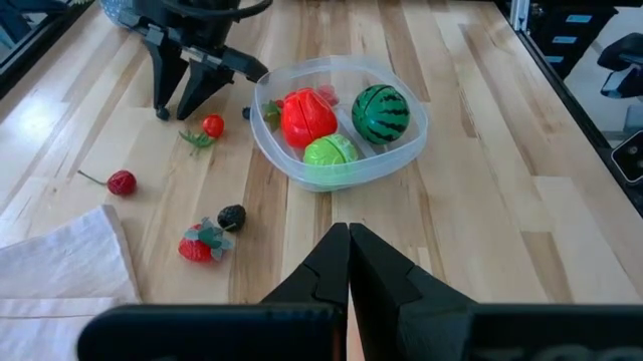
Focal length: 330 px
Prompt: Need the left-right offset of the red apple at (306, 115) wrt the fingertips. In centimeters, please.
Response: 2.9 centimeters to the left, approximately.

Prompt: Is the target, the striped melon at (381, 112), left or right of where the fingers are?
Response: From what I can see, right.

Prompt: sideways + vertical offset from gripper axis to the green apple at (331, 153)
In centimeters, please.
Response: It's 0.5 centimeters to the left and 2.2 centimeters down in the gripper's frame.

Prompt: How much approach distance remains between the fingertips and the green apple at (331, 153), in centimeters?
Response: The green apple at (331, 153) is 19.6 centimeters ahead.

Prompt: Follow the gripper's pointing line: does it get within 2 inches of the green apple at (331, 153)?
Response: yes

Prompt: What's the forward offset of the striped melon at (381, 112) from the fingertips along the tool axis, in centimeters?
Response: Roughly 22.7 centimeters.

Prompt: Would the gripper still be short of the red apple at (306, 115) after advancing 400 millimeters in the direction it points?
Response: no

